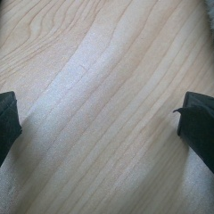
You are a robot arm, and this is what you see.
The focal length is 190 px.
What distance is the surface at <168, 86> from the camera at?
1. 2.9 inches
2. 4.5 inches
2. 4.5 inches
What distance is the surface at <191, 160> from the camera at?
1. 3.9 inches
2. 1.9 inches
1. 3.9 inches
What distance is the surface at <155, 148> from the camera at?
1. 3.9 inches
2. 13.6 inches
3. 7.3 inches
1. 3.9 inches
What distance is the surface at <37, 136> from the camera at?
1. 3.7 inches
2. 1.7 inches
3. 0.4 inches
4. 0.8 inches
1. 3.7 inches
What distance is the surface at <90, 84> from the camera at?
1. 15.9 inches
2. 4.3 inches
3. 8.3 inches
2. 4.3 inches
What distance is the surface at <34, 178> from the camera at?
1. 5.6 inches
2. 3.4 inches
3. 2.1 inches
2. 3.4 inches
